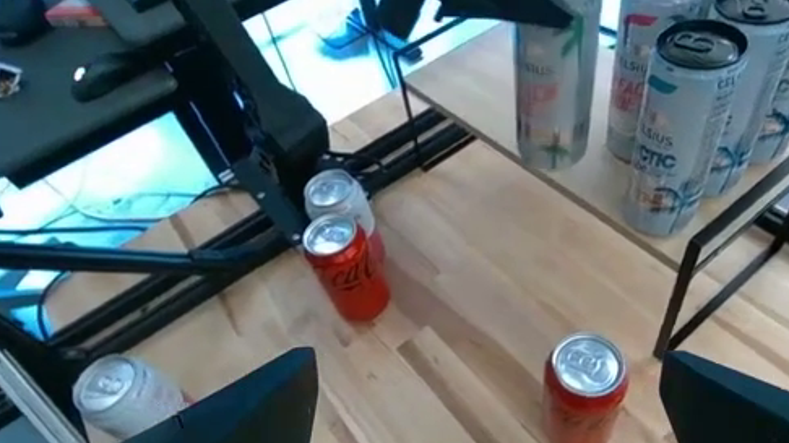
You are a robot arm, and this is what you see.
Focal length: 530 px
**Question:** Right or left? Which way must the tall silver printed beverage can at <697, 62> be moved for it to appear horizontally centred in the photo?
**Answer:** left

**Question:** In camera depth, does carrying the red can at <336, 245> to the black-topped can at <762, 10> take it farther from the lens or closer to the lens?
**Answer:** closer

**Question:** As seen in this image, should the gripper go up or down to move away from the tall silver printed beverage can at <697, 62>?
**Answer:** down

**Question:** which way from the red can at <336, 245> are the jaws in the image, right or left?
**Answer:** right

